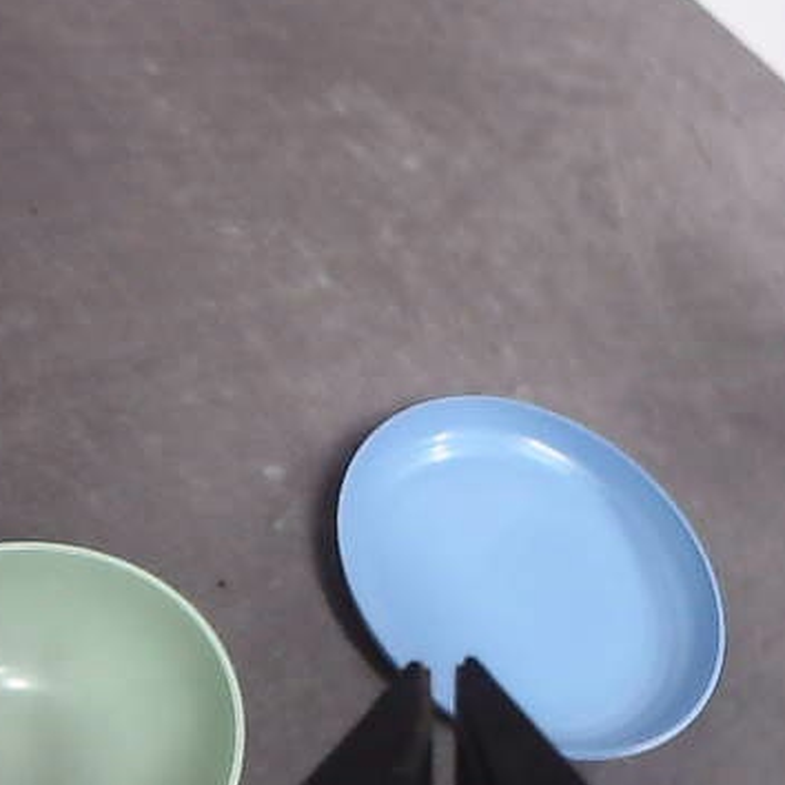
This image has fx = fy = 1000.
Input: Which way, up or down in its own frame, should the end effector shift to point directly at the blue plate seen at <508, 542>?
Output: Down
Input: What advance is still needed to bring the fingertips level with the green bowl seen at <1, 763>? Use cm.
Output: 19.0 centimeters
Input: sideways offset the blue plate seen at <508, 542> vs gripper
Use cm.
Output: 3.1 centimeters right
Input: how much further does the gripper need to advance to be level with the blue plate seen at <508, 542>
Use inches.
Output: 13.9 inches
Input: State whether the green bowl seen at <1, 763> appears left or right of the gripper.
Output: Left
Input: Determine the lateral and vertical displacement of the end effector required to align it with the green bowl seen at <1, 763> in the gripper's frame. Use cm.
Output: 15.7 centimeters left; 15.8 centimeters down
